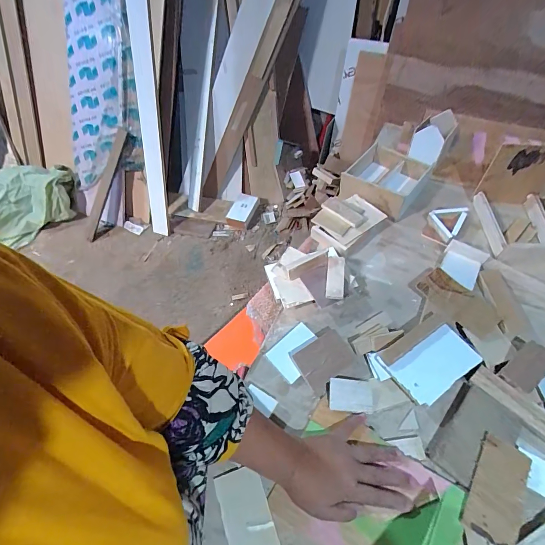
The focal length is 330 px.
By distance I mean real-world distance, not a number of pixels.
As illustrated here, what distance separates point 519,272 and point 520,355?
0.181 metres

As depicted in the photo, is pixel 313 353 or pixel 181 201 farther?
pixel 181 201

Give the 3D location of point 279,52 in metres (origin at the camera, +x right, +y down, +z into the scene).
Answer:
(0.034, -1.004, 1.525)

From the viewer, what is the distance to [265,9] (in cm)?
140.8

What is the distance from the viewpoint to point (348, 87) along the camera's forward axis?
139.1 cm

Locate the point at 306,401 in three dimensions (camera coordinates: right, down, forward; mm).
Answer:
(53, 199, 514)

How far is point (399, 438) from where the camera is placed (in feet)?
1.564

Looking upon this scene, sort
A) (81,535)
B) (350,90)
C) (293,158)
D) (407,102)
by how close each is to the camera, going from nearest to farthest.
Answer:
(81,535), (407,102), (350,90), (293,158)

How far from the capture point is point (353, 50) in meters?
1.253

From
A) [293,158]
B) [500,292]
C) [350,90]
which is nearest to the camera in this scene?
[500,292]

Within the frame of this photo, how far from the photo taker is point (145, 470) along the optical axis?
214mm

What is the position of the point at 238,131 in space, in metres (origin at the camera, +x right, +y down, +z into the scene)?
(-0.162, -0.663, 1.572)

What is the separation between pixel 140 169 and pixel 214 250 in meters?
0.505

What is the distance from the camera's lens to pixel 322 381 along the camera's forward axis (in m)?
0.519

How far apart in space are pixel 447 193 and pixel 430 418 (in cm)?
49.1

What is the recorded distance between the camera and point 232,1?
4.910ft

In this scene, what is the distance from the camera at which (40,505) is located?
15.0cm

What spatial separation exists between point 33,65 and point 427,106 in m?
1.669

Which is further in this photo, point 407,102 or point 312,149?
point 312,149

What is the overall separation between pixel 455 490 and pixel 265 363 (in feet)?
0.988

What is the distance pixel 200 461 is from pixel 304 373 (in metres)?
0.226

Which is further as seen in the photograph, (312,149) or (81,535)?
(312,149)

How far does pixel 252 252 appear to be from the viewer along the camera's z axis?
63.40 inches
